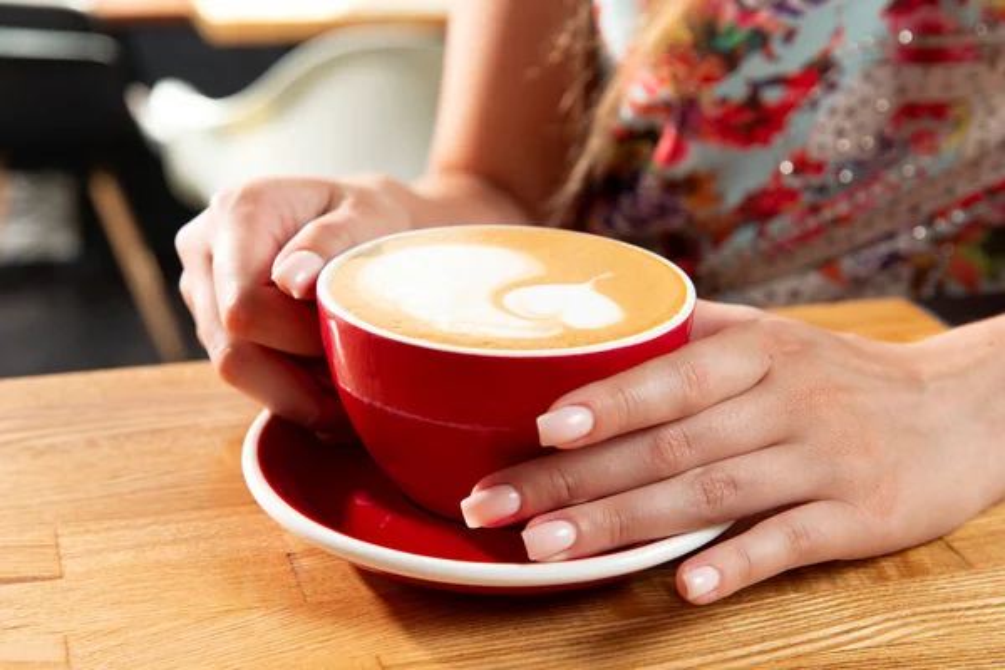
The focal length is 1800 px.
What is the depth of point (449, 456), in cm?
51.3
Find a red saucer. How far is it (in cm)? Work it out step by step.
Location: (404, 530)
Edge pixels: (247, 473), (692, 550)
Size in pixels = √((692 − 247)² + (550 − 473)²) = 452 px
Real size ≈ 13.3 cm
Depth = focal length × real size ÷ size in pixels = 1800 × 13.3 ÷ 452 = 53.0 cm
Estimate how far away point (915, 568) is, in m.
0.537
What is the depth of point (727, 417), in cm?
52.9
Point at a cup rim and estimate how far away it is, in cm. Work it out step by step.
Location: (499, 352)
Edge pixels: (315, 288), (690, 315)
Size in pixels = √((690 − 315)² + (315 − 288)²) = 376 px
Real size ≈ 10.8 cm
Depth = focal length × real size ÷ size in pixels = 1800 × 10.8 ÷ 376 = 51.7 cm
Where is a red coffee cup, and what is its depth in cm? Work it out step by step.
Location: (461, 392)
Edge pixels: (347, 409), (685, 342)
Size in pixels = √((685 − 347)² + (409 − 342)²) = 345 px
Real size ≈ 9.6 cm
Depth = focal length × real size ÷ size in pixels = 1800 × 9.6 ÷ 345 = 50.1 cm
